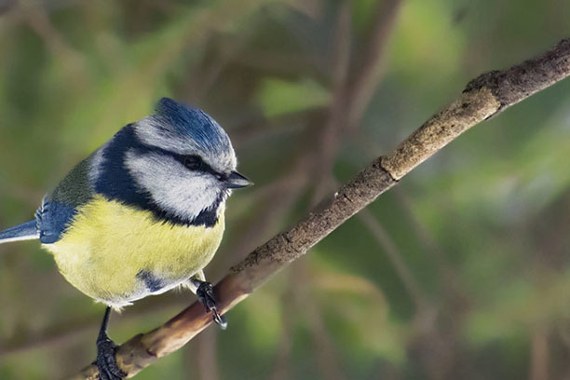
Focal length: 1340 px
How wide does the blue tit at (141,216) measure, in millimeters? 60 mm
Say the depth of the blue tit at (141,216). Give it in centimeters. 37.9 cm
